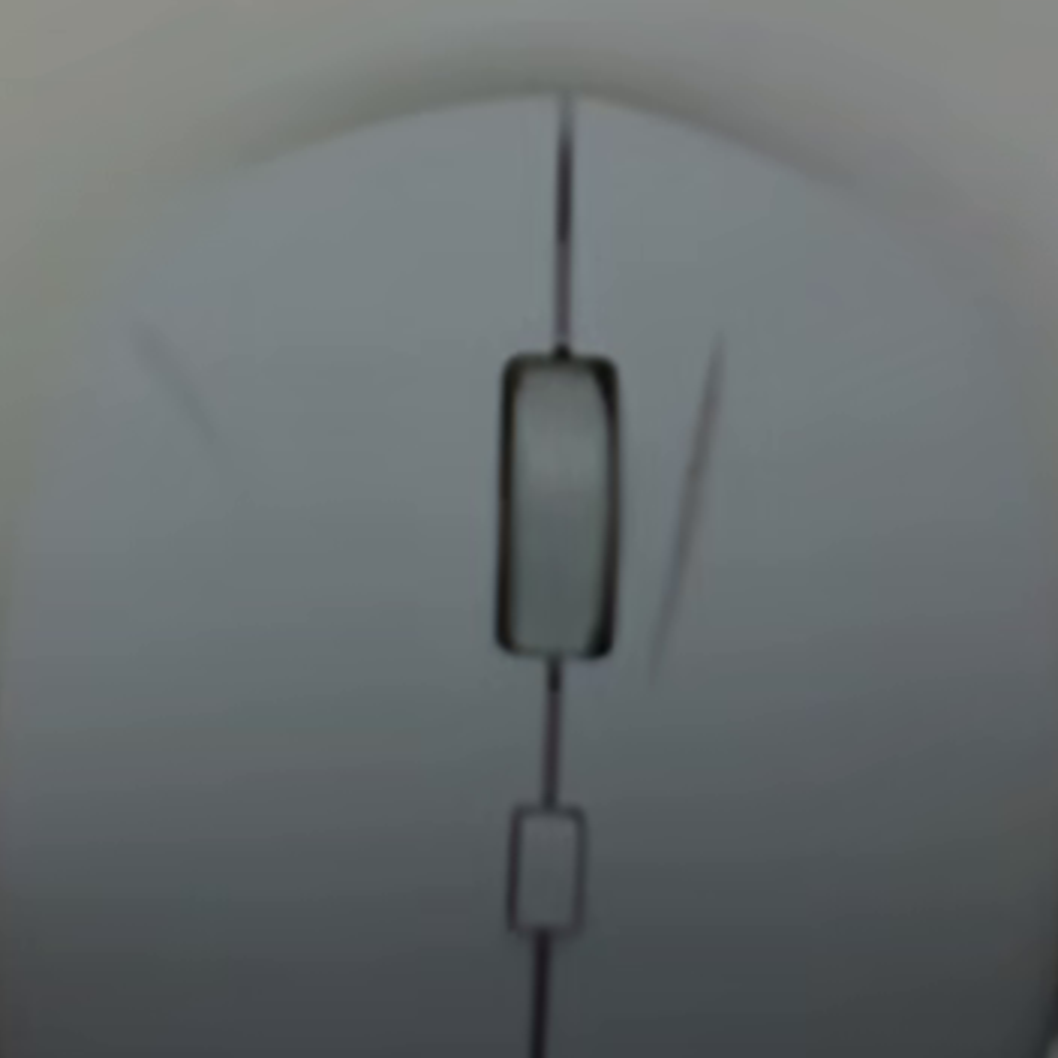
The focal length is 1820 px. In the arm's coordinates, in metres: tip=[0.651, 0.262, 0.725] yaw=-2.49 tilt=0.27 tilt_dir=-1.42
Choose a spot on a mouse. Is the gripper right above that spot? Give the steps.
Mouse: at (542, 635)
Where the gripper would land: (487, 906)
Offset right in the picture ≈ -0.001 m
Offset up in the picture ≈ 0.026 m
Picture right, in the arm's axes = (cos(yaw), sin(yaw)) = (cos(-2.49), sin(-2.49)) = (-0.795, -0.606)
Picture up, in the arm's axes = (-sin(yaw), cos(yaw)) = (0.606, -0.795)
Move = offset right × picture right + offset up × picture up = -0.001 × (-0.795, -0.606) + 0.026 × (0.606, -0.795) = (0.017, -0.020) m
Target = tip + move = (0.651, 0.262) + (0.017, -0.020) = (0.668, 0.242) m
Distance to move = √(0.017² + (-0.020)²) = 0.026 m
Lined up (within 0.02 m)? 0.026 ≥ 0.02, so no
